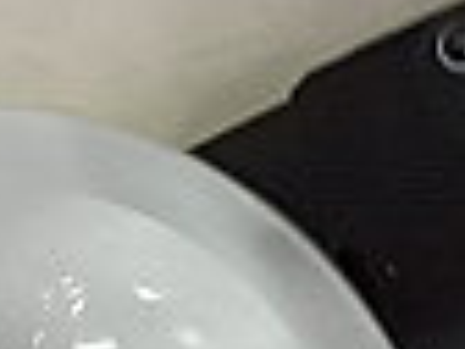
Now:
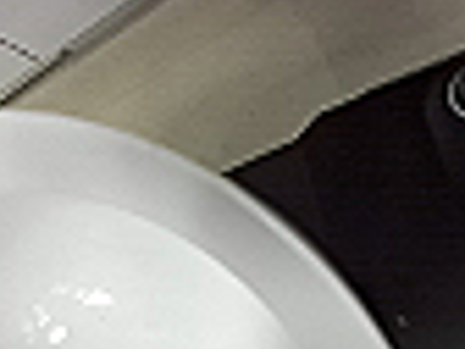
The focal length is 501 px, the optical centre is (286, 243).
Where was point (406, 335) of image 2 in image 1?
[396, 285]
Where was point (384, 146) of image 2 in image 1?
[374, 102]
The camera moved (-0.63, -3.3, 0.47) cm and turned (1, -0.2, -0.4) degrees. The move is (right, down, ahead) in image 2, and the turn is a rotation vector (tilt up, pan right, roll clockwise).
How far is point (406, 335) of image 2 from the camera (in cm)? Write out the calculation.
In image 1: (396, 285)
Lens distortion: small
Corrected for the turn = (396, 285) rotated by (-1, 0.2, 0.4) degrees = (398, 295)
Shift in y = 295 − 335 = -40 px
Pixels from centre = 295 − 243 = 52 px
Depth = (focal length × move down − pixels from centre × move ahead) ÷ shift = (501 × (-3.3) − 52 × 0.47) ÷ (-40) = (-1653.3 − 24.44) ÷ (-40) = -1677.74 ÷ (-40) = 41.9 cm
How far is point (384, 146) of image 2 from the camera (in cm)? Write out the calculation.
In image 1: (374, 102)
Lens distortion: small
Corrected for the turn = (374, 102) rotated by (-1, 0.2, 0.4) degrees = (376, 112)
Shift in y = 112 − 146 = -34 px
Pixels from centre = 112 − 243 = -131 px
Depth = (focal length × move down − pixels from centre × move ahead) ÷ shift = (501 × (-3.3) − (-131) × 0.47) ÷ (-34) = (-1653.3 − (-61.57)) ÷ (-34) = -1591.73 ÷ (-34) = 46.8 cm
